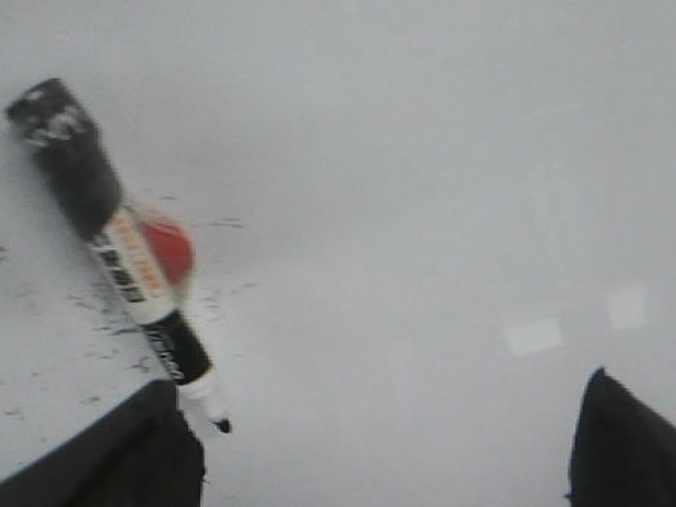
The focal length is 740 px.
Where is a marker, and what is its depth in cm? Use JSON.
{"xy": [48, 119], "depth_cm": 20.9}
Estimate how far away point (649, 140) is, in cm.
28.0
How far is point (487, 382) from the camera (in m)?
0.318
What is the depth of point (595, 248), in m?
0.298
